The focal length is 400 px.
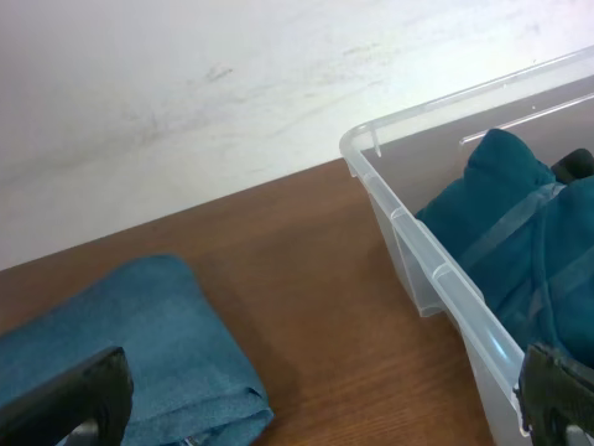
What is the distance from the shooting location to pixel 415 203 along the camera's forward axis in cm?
33.7

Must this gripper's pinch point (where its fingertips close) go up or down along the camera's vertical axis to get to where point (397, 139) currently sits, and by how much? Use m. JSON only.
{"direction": "up", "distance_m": 0.099}

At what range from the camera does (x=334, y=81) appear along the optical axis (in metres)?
0.571

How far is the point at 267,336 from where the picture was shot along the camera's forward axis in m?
0.349

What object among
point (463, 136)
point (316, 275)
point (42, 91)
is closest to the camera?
point (463, 136)

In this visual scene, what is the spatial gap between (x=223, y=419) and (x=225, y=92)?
1.445ft

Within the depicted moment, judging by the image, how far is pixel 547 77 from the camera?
29.8 centimetres

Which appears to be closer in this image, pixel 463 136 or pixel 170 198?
pixel 463 136

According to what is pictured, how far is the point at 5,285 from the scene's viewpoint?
616mm

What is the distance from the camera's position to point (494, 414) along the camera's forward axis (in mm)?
208

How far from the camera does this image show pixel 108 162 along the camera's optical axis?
601 mm

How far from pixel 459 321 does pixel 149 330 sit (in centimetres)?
25.4

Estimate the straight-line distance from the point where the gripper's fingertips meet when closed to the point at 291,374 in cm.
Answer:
22.6

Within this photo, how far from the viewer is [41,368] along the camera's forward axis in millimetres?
321

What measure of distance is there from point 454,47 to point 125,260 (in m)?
0.549

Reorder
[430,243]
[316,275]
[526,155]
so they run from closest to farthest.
[430,243], [526,155], [316,275]

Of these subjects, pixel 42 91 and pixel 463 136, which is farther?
pixel 42 91

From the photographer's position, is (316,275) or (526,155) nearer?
(526,155)

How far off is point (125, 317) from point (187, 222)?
0.268 meters

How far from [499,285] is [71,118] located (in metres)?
0.572

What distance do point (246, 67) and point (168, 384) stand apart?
427 millimetres

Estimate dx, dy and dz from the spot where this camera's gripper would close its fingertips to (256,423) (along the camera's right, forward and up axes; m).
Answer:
(-0.032, 0.161, -0.093)

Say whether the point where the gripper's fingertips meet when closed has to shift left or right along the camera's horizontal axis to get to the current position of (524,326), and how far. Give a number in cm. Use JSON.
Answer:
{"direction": "right", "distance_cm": 11.7}

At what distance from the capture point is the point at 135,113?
1.875 feet

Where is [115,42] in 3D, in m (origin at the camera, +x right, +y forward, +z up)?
(-0.230, 0.529, 0.230)

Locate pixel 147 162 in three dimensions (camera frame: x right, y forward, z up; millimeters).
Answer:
(-216, 606, 88)

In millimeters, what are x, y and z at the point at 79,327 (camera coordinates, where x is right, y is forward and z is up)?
(-180, 348, -87)
